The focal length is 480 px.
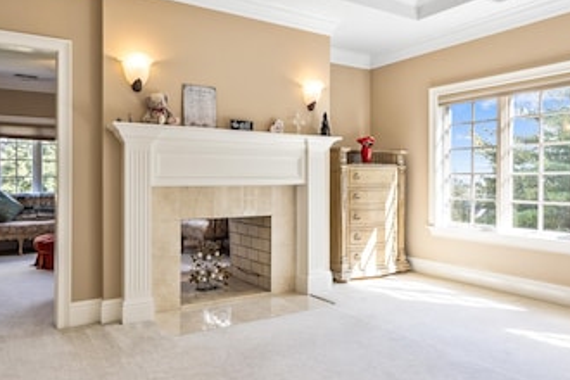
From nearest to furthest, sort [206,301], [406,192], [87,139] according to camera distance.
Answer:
[87,139] → [206,301] → [406,192]

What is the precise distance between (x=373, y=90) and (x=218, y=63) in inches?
104

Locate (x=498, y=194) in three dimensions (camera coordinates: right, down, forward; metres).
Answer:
(2.15, 0.04, 4.89)

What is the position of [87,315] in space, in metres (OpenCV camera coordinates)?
(-1.52, 0.96, 3.63)

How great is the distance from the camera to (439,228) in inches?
211

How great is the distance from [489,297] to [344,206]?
163 centimetres

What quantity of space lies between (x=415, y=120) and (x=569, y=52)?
5.74 feet

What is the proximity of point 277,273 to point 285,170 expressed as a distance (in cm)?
102

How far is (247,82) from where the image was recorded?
437cm

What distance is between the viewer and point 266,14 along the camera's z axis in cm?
441

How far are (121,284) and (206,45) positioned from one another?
6.94 ft

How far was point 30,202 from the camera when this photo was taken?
7.57 metres

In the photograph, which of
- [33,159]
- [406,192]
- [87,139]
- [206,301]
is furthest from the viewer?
[33,159]

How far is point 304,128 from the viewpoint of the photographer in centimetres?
478

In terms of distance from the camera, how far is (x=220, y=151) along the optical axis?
13.5ft

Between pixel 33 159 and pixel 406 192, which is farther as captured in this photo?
pixel 33 159

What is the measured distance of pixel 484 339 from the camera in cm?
340

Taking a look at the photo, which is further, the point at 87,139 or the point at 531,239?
the point at 531,239

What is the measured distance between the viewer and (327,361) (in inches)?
117

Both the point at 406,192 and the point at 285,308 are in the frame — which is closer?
the point at 285,308

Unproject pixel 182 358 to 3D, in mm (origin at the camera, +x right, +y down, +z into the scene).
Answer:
(-649, 1052, 2984)

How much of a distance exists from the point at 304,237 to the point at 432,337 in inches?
63.5

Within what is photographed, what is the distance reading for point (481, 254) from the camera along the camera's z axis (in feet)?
16.3
